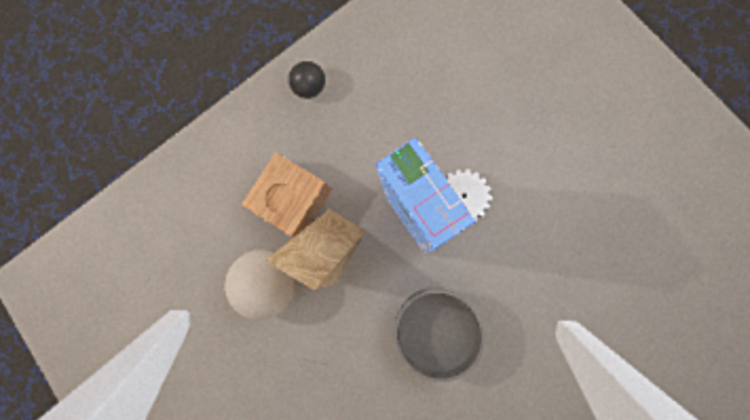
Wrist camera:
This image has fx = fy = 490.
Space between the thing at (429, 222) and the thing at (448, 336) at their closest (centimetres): 3.4
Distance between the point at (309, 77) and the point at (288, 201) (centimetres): 13.0
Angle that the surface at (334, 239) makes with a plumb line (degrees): 26
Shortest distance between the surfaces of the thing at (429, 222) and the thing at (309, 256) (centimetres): 3.6
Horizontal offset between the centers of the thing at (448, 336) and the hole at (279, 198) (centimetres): 19.7
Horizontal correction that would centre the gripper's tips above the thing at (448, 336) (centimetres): 6.5
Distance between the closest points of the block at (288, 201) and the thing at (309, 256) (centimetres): 0.8
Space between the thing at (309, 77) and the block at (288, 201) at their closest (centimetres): 6.8
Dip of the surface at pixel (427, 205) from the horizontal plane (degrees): 0
